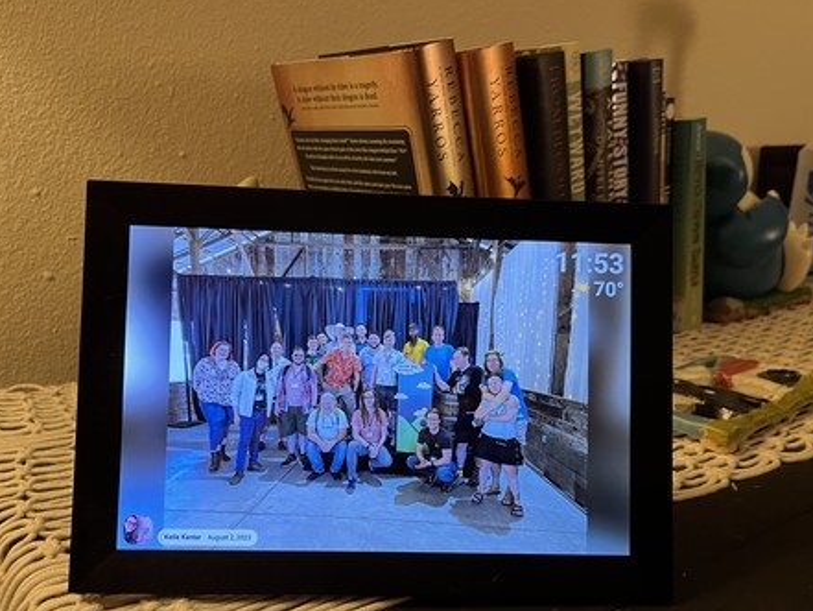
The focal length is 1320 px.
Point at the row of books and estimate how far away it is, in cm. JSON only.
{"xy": [502, 131], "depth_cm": 84.5}
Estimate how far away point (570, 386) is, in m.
0.67
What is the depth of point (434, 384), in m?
0.67
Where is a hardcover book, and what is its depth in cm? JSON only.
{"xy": [688, 220], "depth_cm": 106.6}
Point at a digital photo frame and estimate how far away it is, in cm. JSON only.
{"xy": [452, 397], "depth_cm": 67.0}
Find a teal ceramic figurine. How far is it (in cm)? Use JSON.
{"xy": [747, 231], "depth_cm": 113.9}
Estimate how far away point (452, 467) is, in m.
0.67
